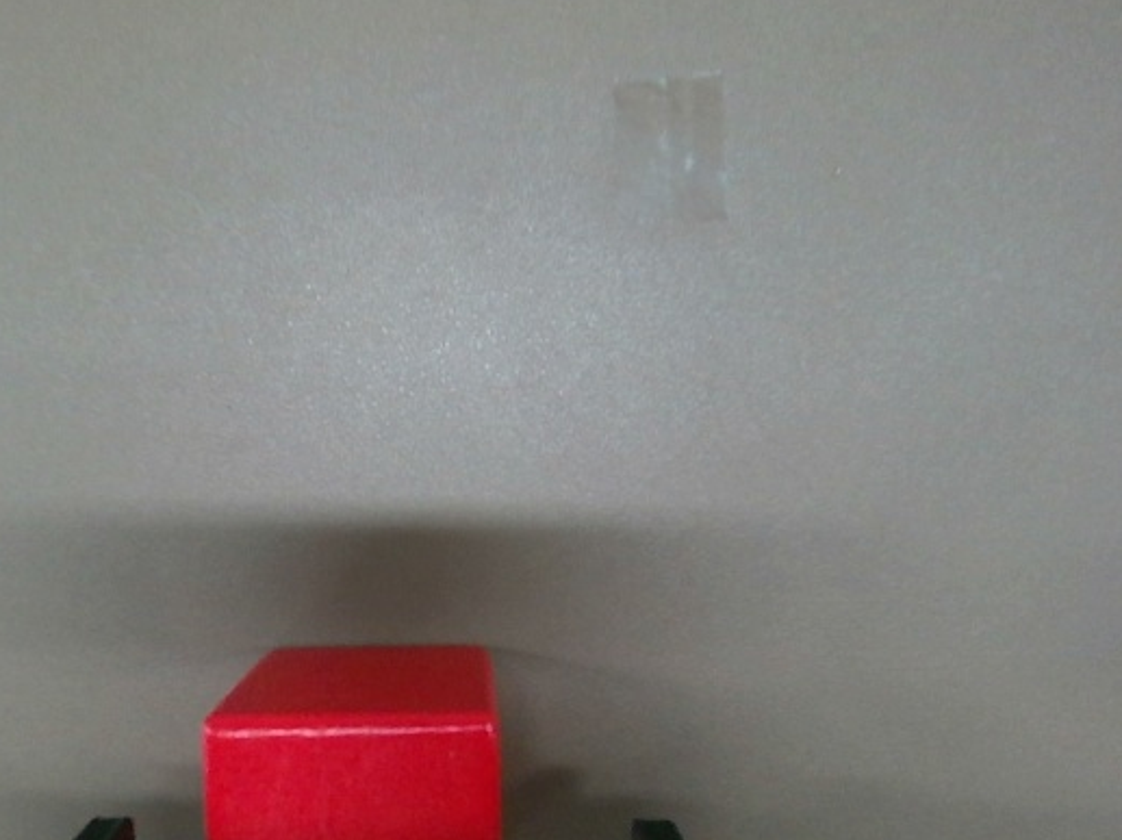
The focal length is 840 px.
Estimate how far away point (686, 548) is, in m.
0.18
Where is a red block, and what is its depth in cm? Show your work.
Position in the image: (352, 760)
Endpoints: (207, 821), (500, 818)
Apparent span = sqrt((500 - 207)^2 + (821 - 818)^2) = 293 px
Real span: about 4.9 cm
Distance = focal length * real span / apparent span = 840 * 4.9 / 293 = 14.0 cm
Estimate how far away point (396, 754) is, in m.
0.14
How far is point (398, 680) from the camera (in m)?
0.16
